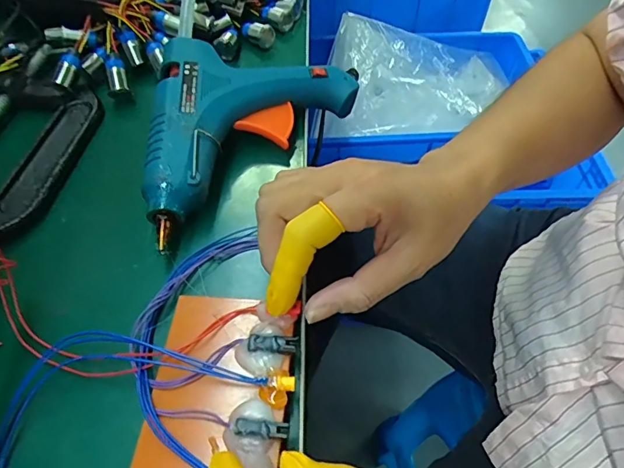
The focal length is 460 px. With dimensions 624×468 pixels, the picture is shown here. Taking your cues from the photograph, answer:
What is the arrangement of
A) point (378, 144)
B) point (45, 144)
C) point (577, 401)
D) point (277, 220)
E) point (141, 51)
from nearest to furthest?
point (277, 220) → point (577, 401) → point (45, 144) → point (141, 51) → point (378, 144)

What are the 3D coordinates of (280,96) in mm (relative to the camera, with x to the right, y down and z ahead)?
(-25, -109, 362)

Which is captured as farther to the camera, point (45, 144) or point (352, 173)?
point (45, 144)

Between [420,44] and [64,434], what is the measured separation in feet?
2.709

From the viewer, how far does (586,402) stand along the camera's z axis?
31.6cm

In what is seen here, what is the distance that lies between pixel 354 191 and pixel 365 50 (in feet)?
2.085

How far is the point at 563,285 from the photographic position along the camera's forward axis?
1.179 feet

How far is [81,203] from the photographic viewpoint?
1.100ft

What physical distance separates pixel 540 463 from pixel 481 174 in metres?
0.215

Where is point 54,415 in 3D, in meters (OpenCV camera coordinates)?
(-0.137, 0.096, 0.243)

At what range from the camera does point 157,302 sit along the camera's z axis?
272 mm

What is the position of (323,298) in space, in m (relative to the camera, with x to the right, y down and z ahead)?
(0.006, 0.035, 0.246)

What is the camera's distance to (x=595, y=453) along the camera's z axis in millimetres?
315

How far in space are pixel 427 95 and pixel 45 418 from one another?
2.465 ft

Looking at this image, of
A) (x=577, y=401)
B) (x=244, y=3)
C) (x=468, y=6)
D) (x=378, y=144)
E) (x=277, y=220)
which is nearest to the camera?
(x=277, y=220)

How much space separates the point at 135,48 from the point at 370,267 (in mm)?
314

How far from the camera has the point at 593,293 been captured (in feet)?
1.059

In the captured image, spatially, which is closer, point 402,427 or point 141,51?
point 141,51

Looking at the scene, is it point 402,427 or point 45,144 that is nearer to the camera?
point 45,144

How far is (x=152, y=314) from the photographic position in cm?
27.0

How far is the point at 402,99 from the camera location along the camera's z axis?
787 millimetres

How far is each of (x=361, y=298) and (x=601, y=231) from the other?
0.696ft

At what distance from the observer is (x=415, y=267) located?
253 mm
